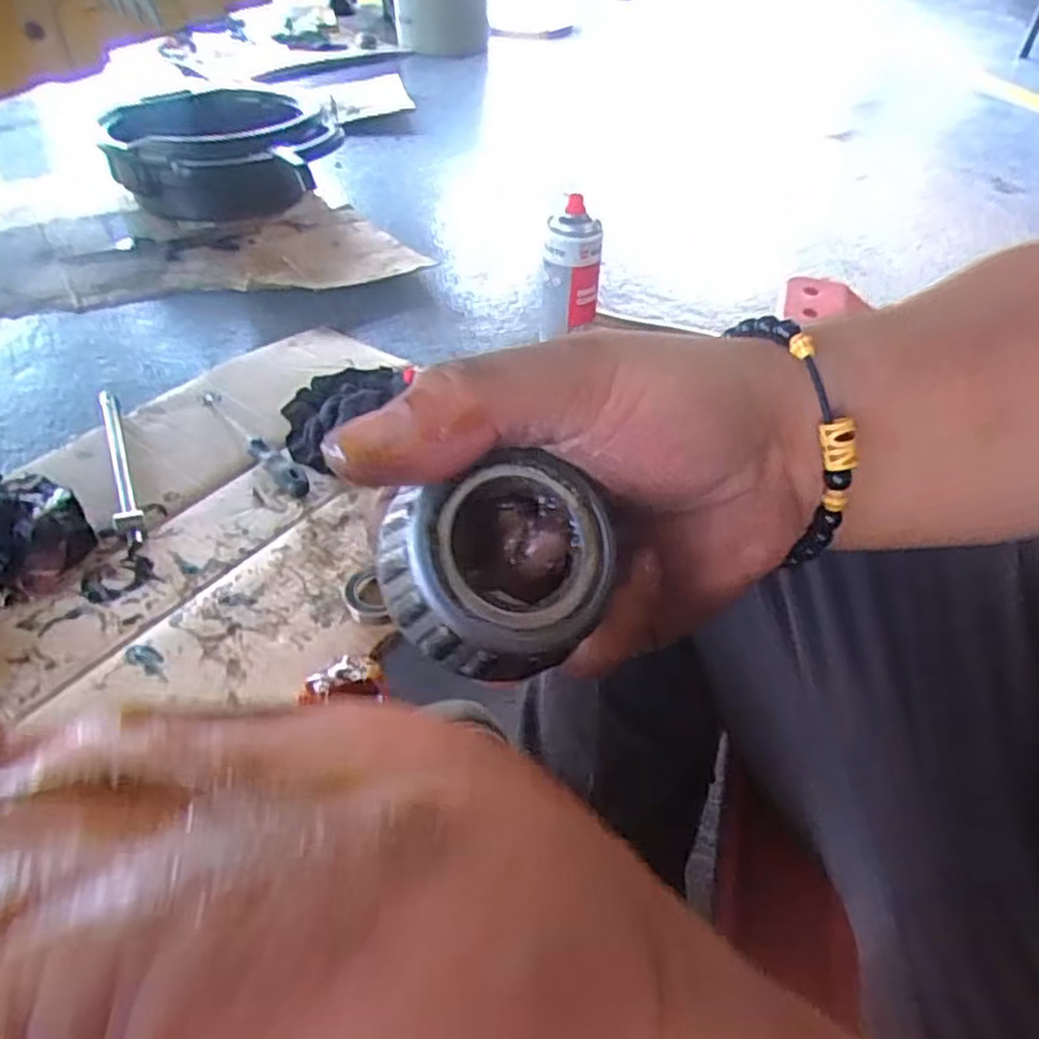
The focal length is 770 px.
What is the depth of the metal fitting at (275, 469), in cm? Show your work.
Endpoints: (250, 439), (307, 495)
Real span ≈ 8.4 cm
Apparent span = √((307 − 250)² + (495 − 439)²) = 80 px
Depth = focal length × real span / apparent span = 770 × 8.4 / 80 = 80.8 cm
